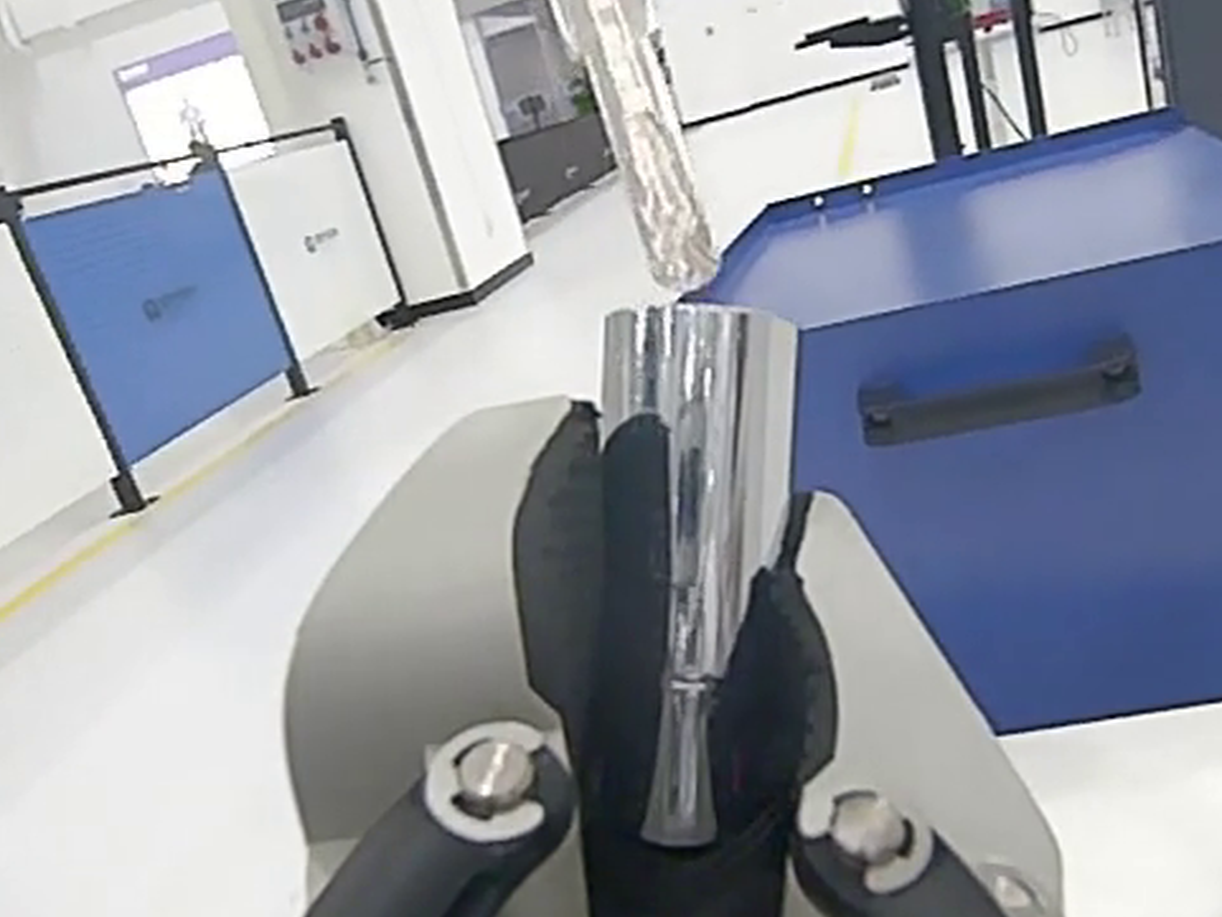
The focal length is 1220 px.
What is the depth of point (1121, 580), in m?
0.66
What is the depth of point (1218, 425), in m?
0.62
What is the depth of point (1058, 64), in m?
5.70
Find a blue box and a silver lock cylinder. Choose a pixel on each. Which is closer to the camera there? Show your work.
Blue box: at (1139, 425), depth: about 63.0 cm
Silver lock cylinder: at (697, 481), depth: about 11.7 cm
Comparison: 11.7 < 63.0
Answer: silver lock cylinder
